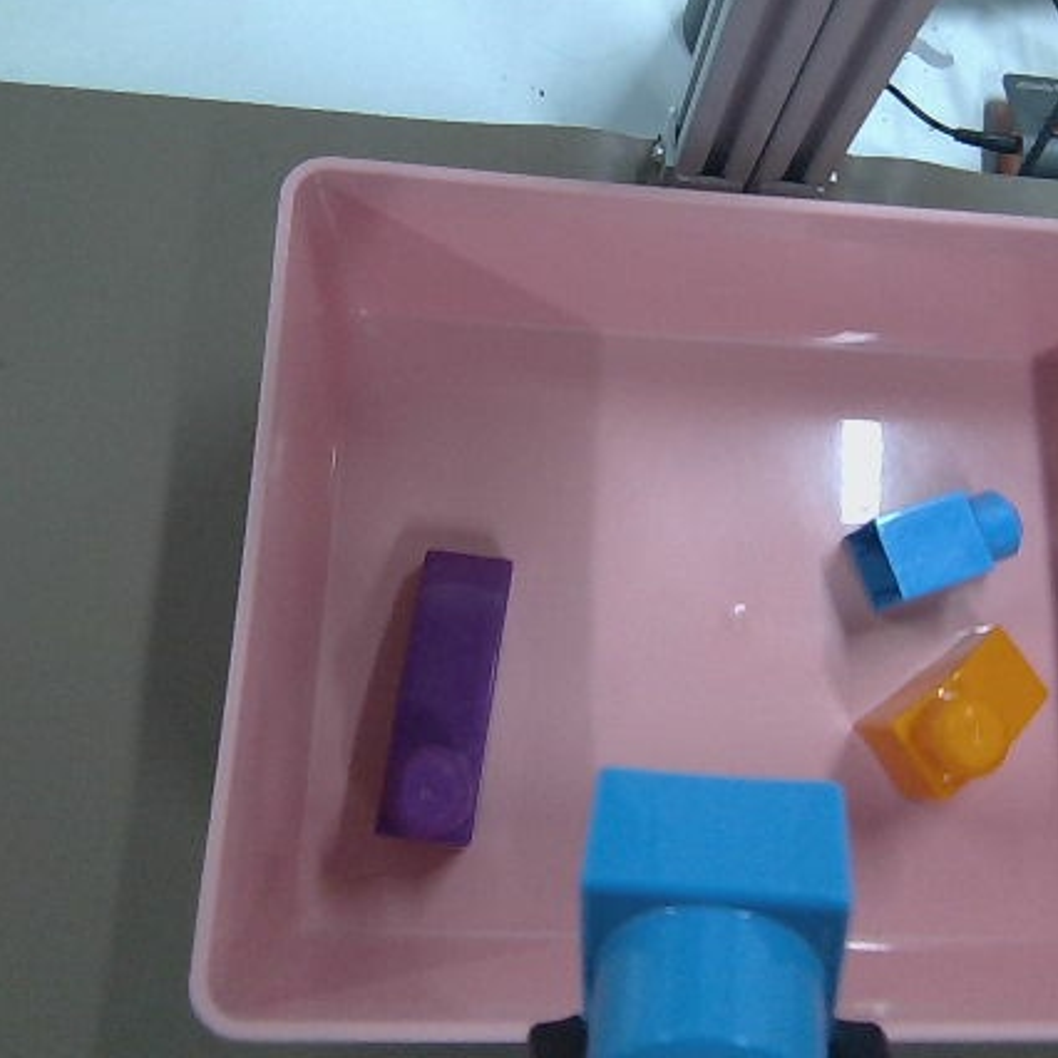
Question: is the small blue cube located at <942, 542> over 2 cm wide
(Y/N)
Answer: Y

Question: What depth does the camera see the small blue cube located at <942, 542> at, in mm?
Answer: around 420 mm

